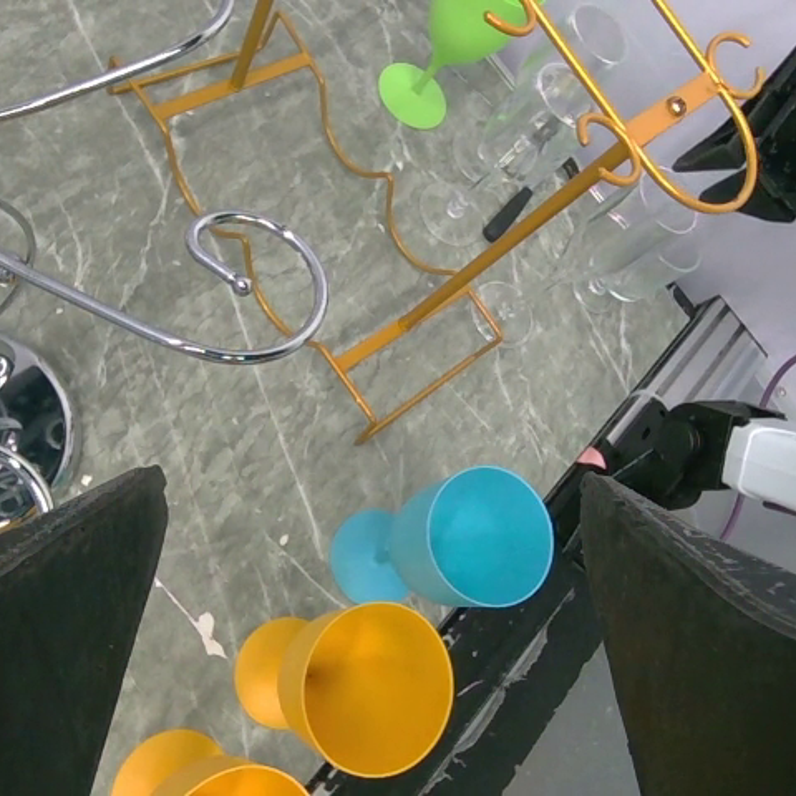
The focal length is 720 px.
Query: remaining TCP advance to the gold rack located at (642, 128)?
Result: 21.2 cm
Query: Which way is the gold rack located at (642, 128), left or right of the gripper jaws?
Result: right
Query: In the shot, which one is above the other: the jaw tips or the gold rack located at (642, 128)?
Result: the gold rack located at (642, 128)
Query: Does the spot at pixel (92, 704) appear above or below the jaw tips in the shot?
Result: below
